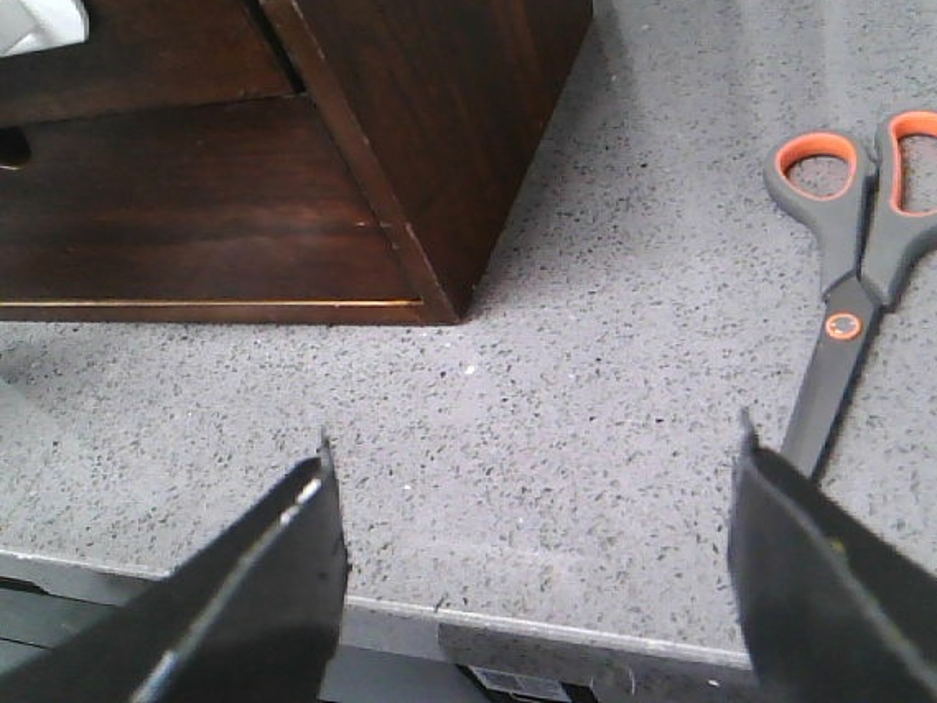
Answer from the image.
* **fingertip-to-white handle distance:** 23.4 cm.
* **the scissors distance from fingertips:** 21.4 cm.
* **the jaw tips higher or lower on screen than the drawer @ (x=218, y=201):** Lower.
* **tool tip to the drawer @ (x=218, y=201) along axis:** 20.7 cm.
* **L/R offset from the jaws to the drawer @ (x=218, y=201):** Left by 11.9 cm.
